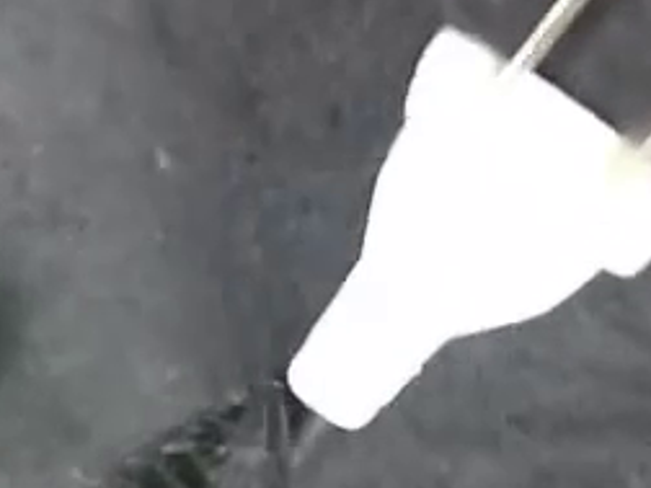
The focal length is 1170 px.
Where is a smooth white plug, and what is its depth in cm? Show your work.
Pixel: (507, 215)
Opposite edges: (390, 144), (647, 265)
Size in the image = sqrt((647 - 390)^2 + (265 - 144)^2) = 284 px
Real size ≈ 2.8 cm
Distance from the camera = focal length * real size / size in the image = 1170 * 2.8 / 284 = 11.5 cm
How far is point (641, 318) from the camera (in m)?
0.115
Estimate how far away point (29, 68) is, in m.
0.100
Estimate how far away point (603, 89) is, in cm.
10.2
